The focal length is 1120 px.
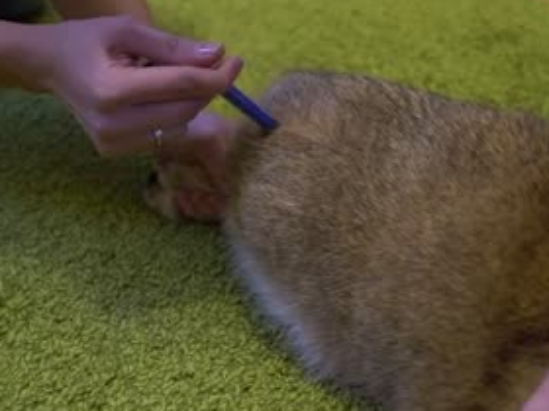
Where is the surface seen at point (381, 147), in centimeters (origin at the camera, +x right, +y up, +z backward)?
(8, 4, -86)

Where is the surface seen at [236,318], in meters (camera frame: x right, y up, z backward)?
(-0.03, -0.10, -0.96)

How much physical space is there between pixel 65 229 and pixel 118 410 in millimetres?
241

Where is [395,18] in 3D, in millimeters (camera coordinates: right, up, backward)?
(152, 237, -1400)

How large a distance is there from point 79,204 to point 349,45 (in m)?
0.41

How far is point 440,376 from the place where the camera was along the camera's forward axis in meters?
0.75

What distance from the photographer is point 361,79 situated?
94 cm

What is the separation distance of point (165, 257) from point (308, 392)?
0.70 feet

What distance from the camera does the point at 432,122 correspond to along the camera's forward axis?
2.83 feet

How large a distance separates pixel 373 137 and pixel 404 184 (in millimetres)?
65

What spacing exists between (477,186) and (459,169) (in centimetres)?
2

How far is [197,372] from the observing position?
0.91 metres

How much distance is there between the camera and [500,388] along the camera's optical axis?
2.33 feet

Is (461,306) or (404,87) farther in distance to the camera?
(404,87)

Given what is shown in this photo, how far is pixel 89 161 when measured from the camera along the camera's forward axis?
1.15 metres

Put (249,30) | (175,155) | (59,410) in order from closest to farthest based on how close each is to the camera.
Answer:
(59,410)
(175,155)
(249,30)

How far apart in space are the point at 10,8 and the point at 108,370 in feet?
2.09

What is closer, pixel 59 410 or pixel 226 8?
pixel 59 410

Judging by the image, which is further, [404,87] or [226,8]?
[226,8]

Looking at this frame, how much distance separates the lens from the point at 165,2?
1.43 metres

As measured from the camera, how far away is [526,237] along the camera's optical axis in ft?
2.45

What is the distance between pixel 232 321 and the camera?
0.95 meters

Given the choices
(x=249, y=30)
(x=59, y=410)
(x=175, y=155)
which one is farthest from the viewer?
(x=249, y=30)
